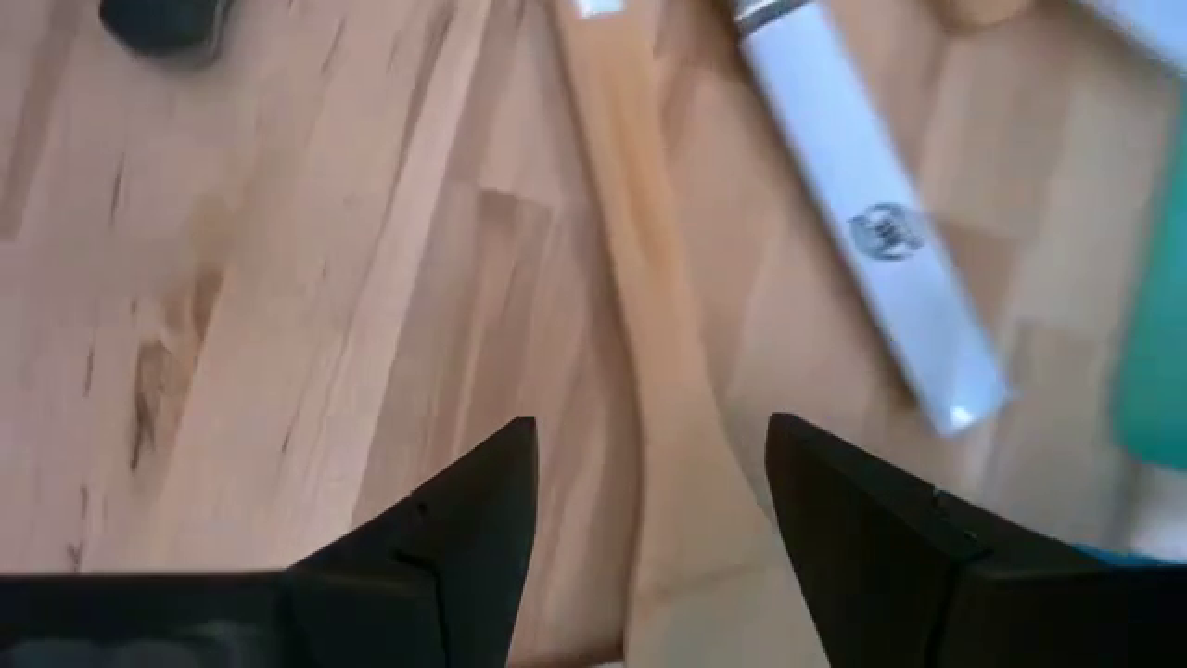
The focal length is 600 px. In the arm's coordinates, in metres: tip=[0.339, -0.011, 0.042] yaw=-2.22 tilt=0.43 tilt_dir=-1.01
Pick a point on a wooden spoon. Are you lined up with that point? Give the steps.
Wooden spoon: at (653, 388)
Spot straight below the gripper: (612, 412)
Gap right in the image ≈ 0.011 m
Gap up in the image ≈ 0.007 m
Image right, in the arm's axes = (cos(yaw), sin(yaw)) = (cos(-2.22), sin(-2.22)) = (-0.605, -0.797)
Image up, in the arm's axes = (-sin(yaw), cos(yaw)) = (0.797, -0.605)
Move = gap right × image right + gap up × image up = 0.011 × (-0.605, -0.797) + 0.007 × (0.797, -0.605) = (-0.001, -0.013) m
New position = tip + move = (0.339, -0.011) + (-0.001, -0.013) = (0.338, -0.024) m
Distance to move = √((-0.001)² + (-0.013)²) = 0.013 m
Lined up (within 0.02 m)? 0.013 < 0.02, so yes
